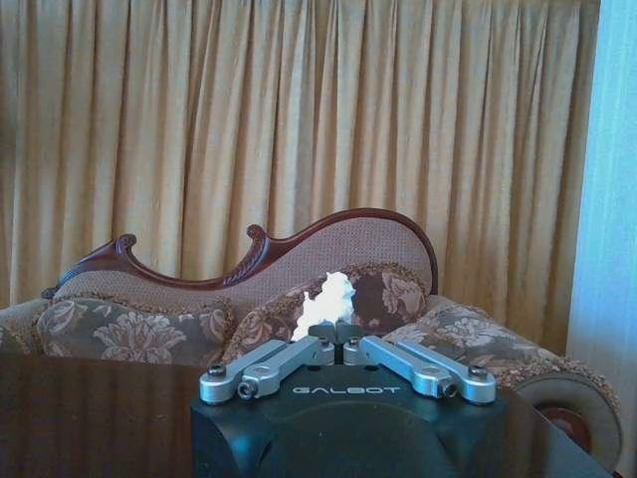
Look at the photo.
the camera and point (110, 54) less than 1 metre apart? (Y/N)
N

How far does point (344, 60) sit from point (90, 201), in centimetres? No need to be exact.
165 centimetres

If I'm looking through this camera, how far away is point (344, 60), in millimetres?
2191 millimetres

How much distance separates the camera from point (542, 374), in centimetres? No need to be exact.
85 centimetres

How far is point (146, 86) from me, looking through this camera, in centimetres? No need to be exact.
217 centimetres

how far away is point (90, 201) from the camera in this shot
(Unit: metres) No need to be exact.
2.20 metres

